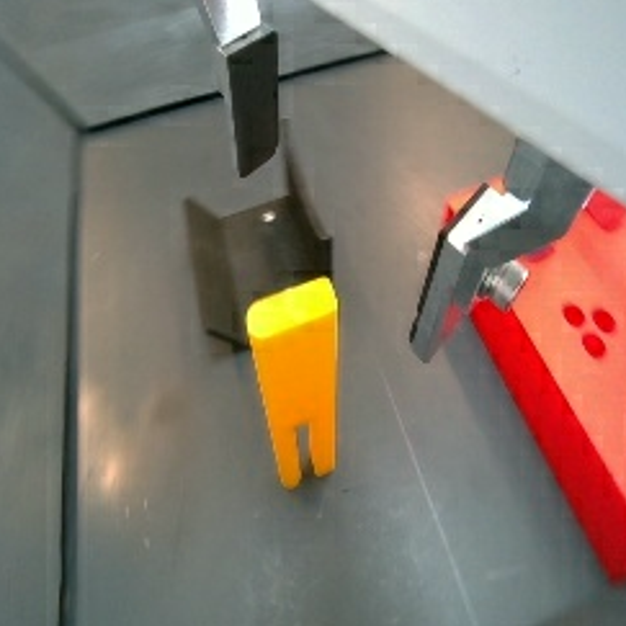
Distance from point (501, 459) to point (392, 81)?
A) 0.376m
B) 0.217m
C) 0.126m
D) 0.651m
A)
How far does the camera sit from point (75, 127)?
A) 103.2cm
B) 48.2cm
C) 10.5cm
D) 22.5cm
B)
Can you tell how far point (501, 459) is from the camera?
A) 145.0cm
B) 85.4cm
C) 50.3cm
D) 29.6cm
D)
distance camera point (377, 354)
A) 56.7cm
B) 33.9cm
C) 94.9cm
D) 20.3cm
B)
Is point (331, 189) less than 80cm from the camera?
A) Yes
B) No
A)
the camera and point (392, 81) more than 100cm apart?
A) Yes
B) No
B)
